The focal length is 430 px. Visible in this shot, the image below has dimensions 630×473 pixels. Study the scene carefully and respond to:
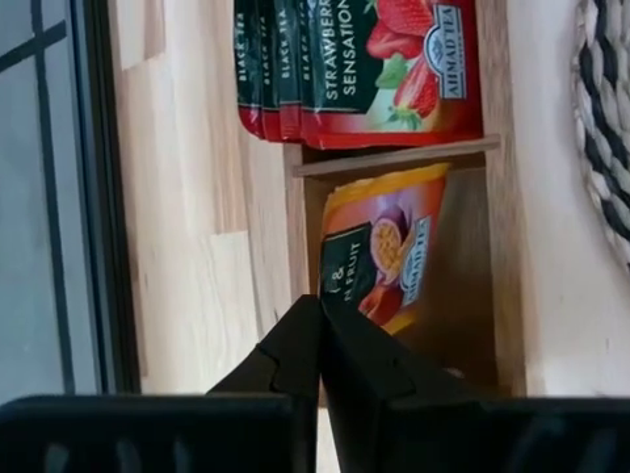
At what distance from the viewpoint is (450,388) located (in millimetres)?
62

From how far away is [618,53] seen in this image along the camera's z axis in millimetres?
155

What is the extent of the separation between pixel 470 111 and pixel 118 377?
24.1 cm

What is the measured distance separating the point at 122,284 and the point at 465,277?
0.203 m

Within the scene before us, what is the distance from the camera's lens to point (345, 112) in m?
0.136

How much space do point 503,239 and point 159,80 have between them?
21.5 cm

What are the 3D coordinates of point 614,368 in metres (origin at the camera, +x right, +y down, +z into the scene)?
(0.107, 0.047, 0.159)

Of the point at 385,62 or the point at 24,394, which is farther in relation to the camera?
the point at 24,394

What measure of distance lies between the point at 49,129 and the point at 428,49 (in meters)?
1.761

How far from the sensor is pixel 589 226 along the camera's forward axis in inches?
6.38

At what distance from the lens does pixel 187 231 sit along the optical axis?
24.5 cm

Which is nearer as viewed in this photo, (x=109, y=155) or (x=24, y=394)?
(x=109, y=155)

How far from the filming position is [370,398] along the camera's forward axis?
0.211 feet

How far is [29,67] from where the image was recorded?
158.0 centimetres

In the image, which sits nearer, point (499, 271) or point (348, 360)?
point (348, 360)

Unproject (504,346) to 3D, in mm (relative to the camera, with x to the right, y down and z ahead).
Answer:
(58, 34, 135)

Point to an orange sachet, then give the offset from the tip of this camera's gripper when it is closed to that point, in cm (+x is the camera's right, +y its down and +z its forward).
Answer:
(386, 250), offset (2.1, -1.6, 2.8)

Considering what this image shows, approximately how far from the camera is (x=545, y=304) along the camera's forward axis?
16.9cm
